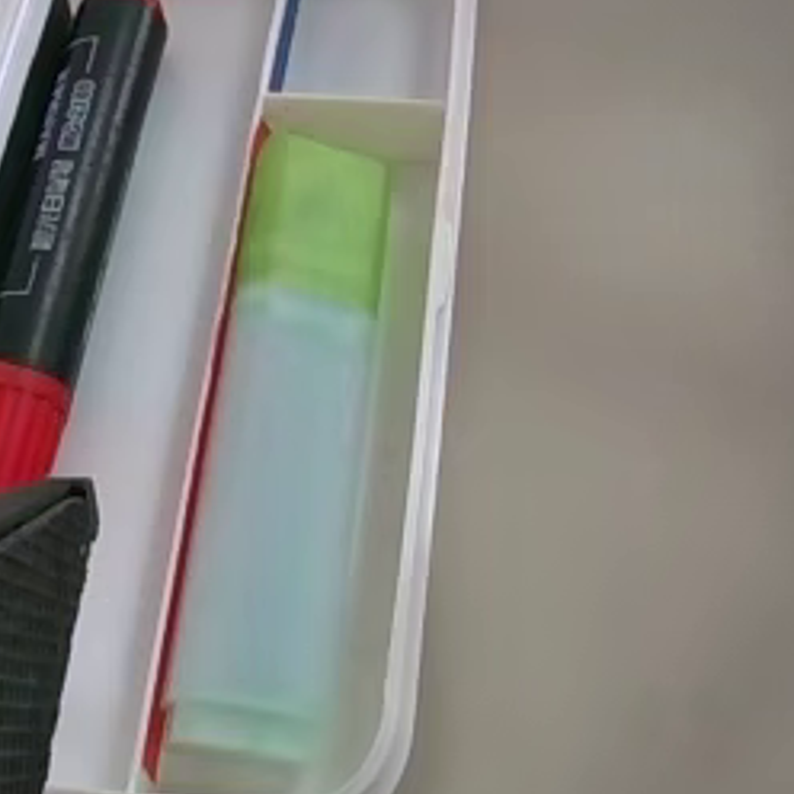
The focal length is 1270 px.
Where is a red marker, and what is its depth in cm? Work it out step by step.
Pixel: (52, 248)
Edges: (20, 238), (104, 260)
Size in pixels = √((104 − 20)² + (260 − 238)²) = 87 px
Actual size ≈ 1.5 cm
Distance = focal length × actual size ÷ size in pixels = 1270 × 1.5 ÷ 87 = 21.9 cm
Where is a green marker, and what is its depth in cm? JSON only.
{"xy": [286, 456], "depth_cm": 21.6}
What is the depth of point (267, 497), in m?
0.213
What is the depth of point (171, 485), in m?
0.218
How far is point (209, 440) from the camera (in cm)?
21.9
